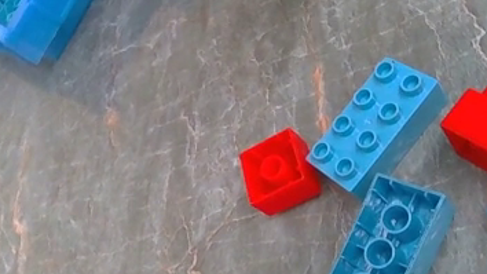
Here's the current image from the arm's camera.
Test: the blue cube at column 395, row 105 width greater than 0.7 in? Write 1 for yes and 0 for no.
1
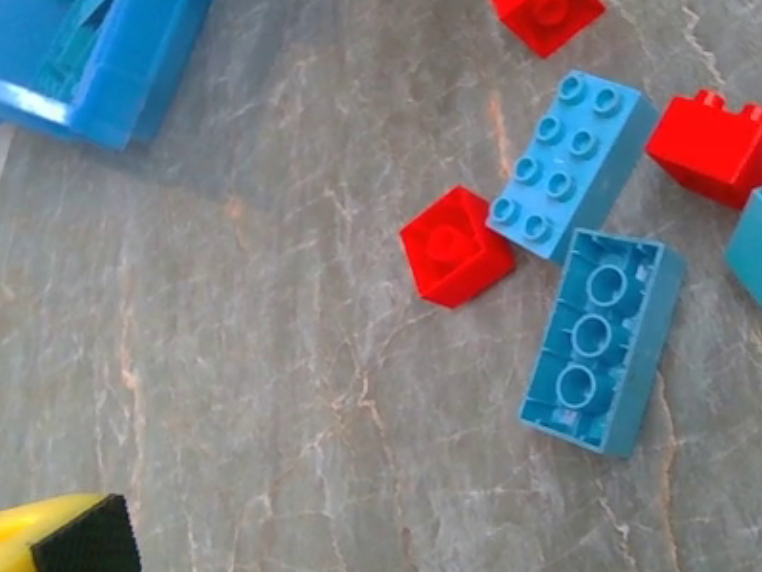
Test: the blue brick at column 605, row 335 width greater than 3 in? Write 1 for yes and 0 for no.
0
